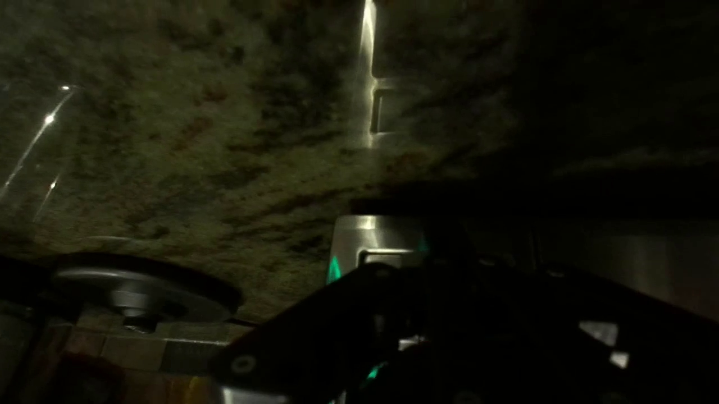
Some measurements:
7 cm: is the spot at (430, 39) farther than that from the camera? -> yes
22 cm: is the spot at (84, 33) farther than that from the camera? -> no
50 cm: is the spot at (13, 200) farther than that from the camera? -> no
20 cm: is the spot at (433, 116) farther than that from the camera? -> no
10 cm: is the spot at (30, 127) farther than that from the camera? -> yes
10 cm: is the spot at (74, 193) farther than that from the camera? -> yes
